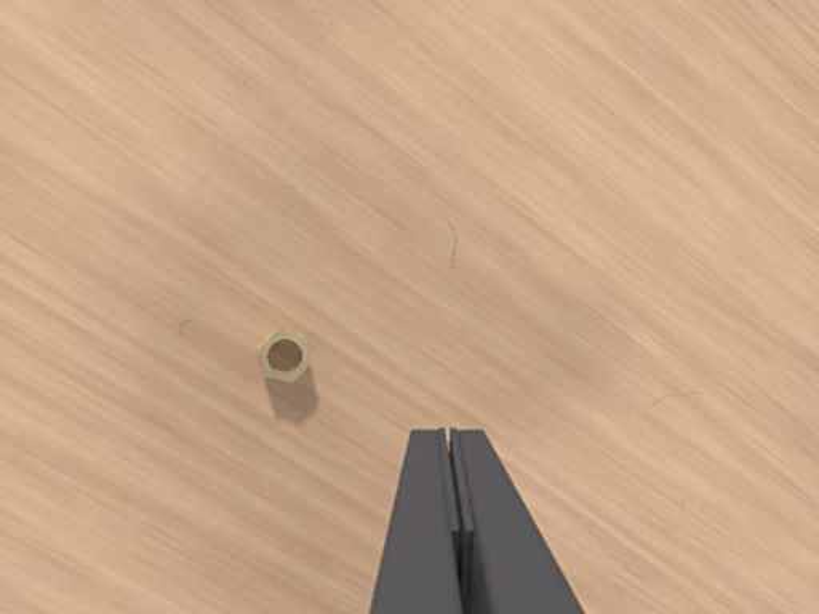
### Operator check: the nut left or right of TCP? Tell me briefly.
The side of the gripper that the nut is on is the left.

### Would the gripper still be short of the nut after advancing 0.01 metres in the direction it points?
Yes

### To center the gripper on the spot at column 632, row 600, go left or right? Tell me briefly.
To center on the spot at column 632, row 600, the arm must translate right.

